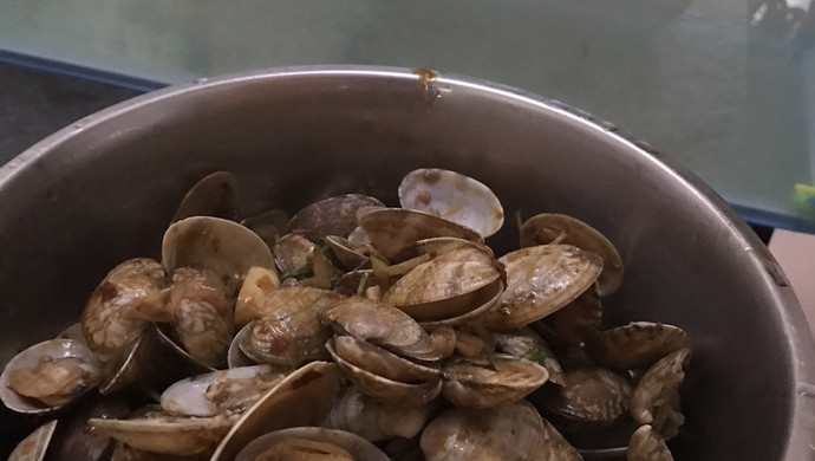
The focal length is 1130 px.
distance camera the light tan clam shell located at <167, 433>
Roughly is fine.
~30 centimetres.

